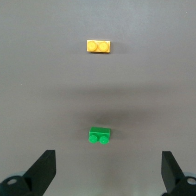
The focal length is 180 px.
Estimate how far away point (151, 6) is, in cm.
50.8
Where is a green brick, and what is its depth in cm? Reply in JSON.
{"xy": [98, 135], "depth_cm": 54.4}
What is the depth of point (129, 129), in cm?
58.6
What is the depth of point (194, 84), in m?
0.557
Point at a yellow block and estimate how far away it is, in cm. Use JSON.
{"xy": [98, 46], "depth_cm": 49.0}
